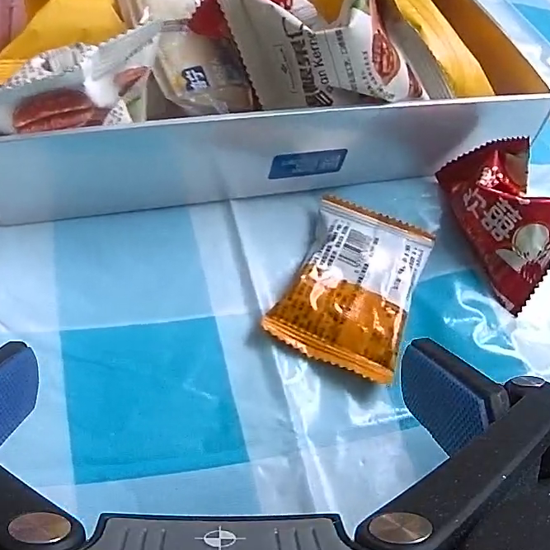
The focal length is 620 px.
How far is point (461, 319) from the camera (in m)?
0.224
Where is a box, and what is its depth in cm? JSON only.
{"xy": [139, 175], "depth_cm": 22.9}
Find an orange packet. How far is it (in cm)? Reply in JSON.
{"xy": [349, 290], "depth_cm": 22.0}
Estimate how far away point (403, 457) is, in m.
0.189
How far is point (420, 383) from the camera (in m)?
0.126
